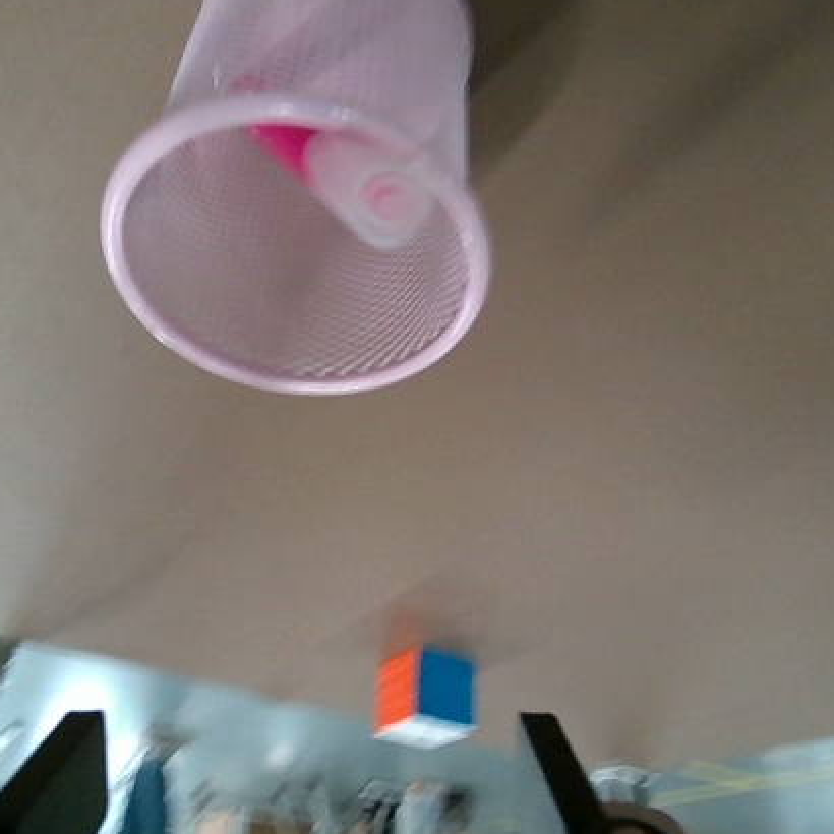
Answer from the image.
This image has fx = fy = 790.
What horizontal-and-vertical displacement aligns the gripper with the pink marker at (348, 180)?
right by 6 mm, up by 125 mm

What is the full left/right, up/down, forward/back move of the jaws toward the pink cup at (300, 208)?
left by 9 mm, up by 126 mm, forward by 87 mm

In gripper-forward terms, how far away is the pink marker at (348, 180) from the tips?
approx. 50 mm

